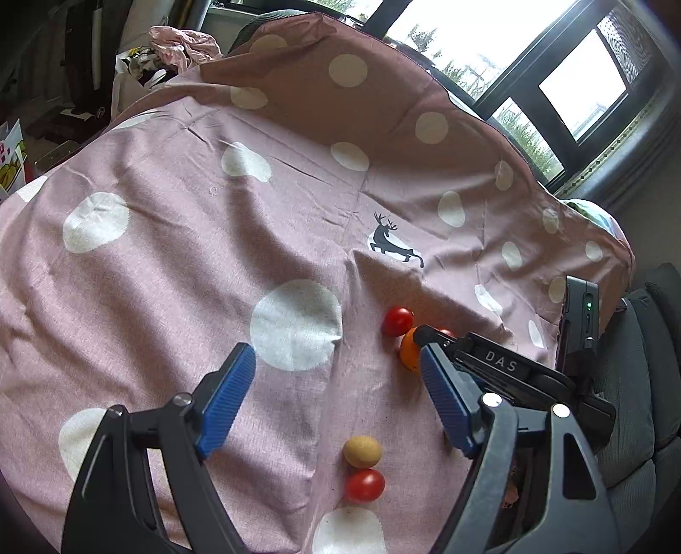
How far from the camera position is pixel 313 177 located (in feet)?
1.032

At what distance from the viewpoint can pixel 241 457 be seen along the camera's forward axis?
0.367 feet

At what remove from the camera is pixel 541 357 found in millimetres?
385

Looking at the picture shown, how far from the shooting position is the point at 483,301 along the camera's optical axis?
362 millimetres

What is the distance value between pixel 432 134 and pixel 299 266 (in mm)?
397

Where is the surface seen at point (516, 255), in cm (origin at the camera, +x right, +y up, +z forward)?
(38.5, 5.2, 48.1)

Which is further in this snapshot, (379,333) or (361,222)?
(361,222)

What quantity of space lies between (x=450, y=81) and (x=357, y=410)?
1.274m

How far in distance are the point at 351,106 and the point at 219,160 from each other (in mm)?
265

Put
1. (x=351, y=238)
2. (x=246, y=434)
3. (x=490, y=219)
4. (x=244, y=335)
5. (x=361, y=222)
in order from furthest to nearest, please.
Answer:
1. (x=490, y=219)
2. (x=361, y=222)
3. (x=351, y=238)
4. (x=244, y=335)
5. (x=246, y=434)

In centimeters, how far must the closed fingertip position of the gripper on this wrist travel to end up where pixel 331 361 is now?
4.4

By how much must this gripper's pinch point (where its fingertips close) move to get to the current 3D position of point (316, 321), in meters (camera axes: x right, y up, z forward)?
(-0.018, 0.004, 0.056)

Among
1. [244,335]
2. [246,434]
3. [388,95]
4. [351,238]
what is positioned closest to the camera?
[246,434]

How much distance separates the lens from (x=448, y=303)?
10.83 inches

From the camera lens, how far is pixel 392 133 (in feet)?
1.347

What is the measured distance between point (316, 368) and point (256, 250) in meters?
0.108

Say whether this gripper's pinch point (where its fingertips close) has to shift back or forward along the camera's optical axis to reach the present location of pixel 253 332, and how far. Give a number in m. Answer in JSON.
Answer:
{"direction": "forward", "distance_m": 0.043}

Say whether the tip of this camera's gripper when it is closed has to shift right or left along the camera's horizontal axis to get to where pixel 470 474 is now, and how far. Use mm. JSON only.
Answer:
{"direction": "right", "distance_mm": 33}

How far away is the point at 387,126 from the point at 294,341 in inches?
16.01

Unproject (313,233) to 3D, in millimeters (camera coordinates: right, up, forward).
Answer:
(-28, 47, 264)

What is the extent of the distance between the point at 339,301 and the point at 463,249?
0.277 m

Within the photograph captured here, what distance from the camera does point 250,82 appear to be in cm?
32.7

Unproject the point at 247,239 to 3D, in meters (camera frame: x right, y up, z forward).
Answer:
(-0.080, 0.033, 0.210)

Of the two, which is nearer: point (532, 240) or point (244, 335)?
point (244, 335)

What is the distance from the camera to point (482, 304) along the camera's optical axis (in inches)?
13.75

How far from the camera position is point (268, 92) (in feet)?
1.126

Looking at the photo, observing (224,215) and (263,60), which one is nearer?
(224,215)
